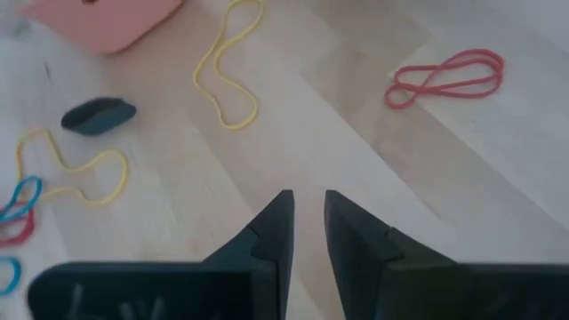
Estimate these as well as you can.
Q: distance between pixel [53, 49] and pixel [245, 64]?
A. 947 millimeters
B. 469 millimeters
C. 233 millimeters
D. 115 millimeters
C
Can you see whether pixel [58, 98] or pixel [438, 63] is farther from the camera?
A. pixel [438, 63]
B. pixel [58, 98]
B
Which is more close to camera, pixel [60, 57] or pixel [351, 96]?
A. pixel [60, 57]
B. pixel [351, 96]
B
